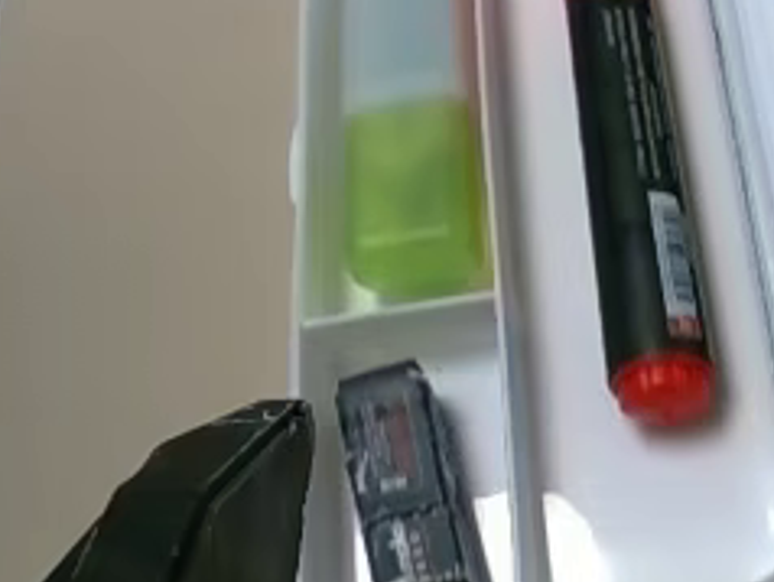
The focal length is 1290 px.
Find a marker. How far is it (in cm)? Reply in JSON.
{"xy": [652, 307], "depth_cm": 21.8}
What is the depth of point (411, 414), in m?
0.22
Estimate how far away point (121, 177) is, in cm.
26.8
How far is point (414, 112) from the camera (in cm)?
24.6
